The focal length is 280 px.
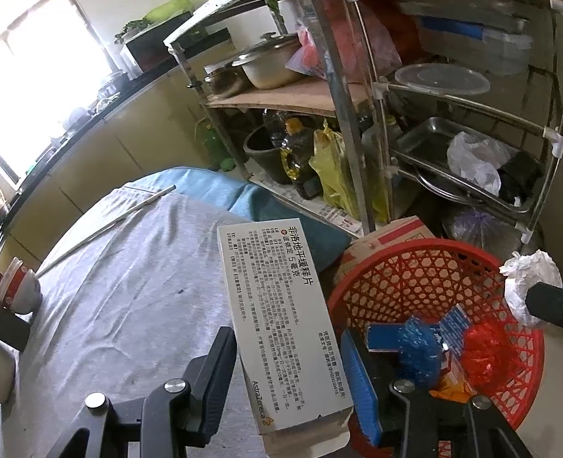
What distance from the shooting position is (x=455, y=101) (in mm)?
314

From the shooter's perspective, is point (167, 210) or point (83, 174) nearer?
point (167, 210)

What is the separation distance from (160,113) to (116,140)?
285 millimetres

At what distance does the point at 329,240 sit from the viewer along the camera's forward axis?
47.6 cm

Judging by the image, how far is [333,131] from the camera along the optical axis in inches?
26.42

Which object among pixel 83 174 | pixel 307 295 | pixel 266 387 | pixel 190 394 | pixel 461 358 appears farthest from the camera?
pixel 83 174

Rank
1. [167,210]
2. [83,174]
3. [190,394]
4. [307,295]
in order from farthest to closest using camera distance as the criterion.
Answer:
[83,174] > [167,210] > [307,295] > [190,394]

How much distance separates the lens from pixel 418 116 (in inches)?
29.68

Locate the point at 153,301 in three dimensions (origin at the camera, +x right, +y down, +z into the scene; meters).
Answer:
(-0.152, 0.082, 0.291)

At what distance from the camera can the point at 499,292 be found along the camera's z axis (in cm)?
22.6

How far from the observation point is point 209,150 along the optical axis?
1597 mm

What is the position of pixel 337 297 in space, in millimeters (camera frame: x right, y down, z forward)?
(57, 69, 270)

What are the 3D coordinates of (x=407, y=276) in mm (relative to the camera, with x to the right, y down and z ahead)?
(154, 55, 306)

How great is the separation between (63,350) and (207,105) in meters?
0.872

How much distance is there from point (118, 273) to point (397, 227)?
18.63 inches

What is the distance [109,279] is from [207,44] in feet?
5.130

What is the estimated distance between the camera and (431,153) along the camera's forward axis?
50.6cm

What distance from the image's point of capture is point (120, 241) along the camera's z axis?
0.417 metres

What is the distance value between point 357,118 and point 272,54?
1.086 ft

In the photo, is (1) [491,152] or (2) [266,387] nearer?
(2) [266,387]

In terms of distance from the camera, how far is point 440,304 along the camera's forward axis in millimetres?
313

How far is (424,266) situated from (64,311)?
1.869 feet
